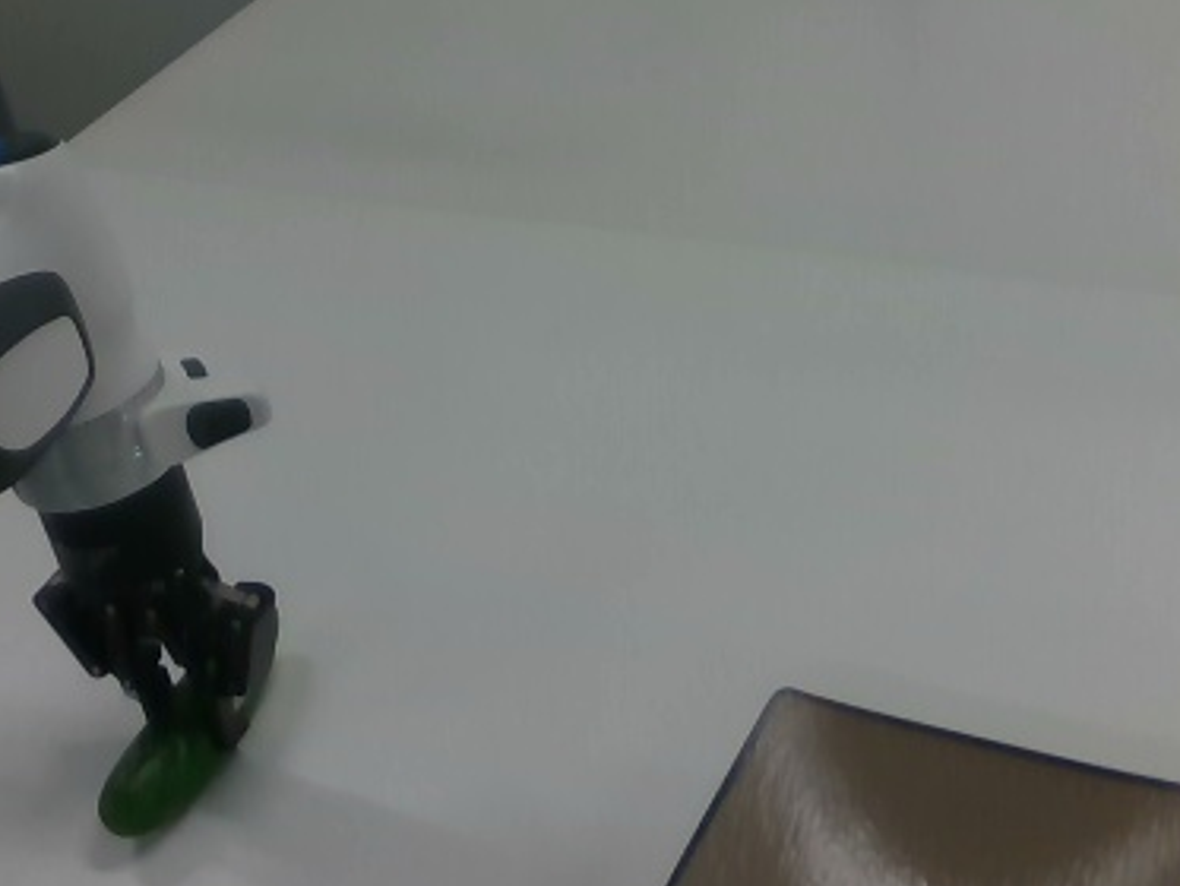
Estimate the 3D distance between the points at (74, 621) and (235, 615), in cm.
11.2
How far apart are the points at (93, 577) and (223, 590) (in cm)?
6.6
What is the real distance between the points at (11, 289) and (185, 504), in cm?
17.7
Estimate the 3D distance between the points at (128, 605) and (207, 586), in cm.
4.9
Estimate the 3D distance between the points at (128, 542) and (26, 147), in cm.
20.6
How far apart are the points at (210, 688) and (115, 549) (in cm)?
10.8
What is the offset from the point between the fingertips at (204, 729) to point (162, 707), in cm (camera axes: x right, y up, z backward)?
-2.2, 1.2, 0.0
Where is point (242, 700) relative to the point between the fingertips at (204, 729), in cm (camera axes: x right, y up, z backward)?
2.4, 2.1, 2.7
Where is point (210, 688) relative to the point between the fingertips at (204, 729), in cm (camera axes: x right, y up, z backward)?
1.0, 3.1, 4.3
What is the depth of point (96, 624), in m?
1.05
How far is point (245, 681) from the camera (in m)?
0.99
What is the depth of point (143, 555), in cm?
94.9
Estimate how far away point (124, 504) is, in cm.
94.1
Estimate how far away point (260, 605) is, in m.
0.98
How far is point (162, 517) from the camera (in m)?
0.95
